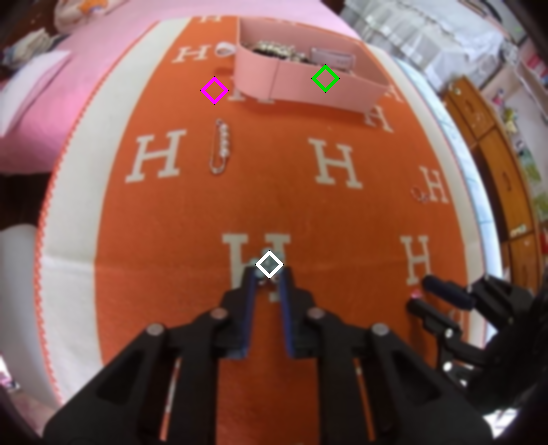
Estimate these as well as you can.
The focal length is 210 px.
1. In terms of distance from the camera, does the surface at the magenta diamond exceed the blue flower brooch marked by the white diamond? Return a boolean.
true
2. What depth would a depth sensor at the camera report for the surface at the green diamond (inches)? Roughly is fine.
That's 6 in.
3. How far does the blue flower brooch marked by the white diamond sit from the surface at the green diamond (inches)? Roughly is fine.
Estimated: 7 in.
